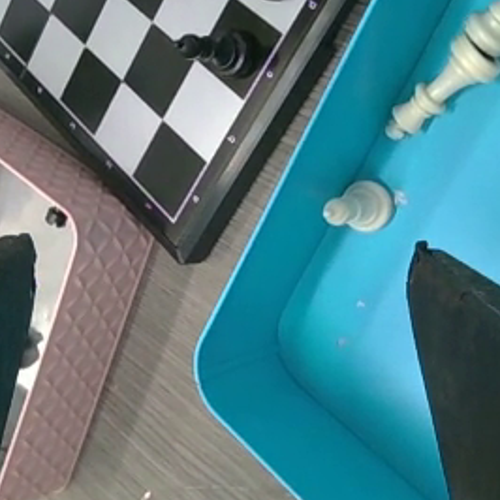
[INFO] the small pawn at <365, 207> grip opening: 1.8 cm
